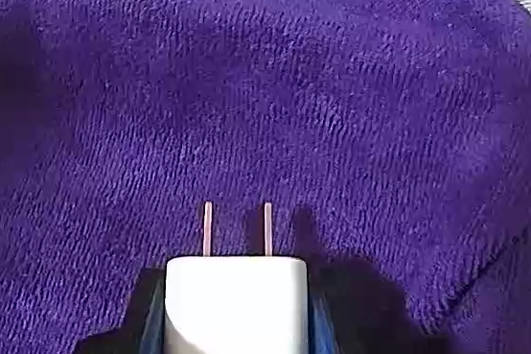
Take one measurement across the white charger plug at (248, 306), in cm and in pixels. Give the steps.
Physical size ≈ 2.6 cm
Edge pixels: (165, 306), (308, 306)
Size in the image = 308 − 165 = 143 px
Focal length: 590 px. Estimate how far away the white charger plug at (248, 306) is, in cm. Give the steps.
Distance = focal length × physical size ÷ size in the image = 590 × 2.6 ÷ 143 = 10.7 cm
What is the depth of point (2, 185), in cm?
14.2
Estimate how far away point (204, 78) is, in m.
0.130
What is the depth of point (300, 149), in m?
0.128
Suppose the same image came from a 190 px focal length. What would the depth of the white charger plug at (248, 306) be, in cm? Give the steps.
Distance = focal length × physical size ÷ size in the image = 190 × 2.6 ÷ 143 = 3.5 cm
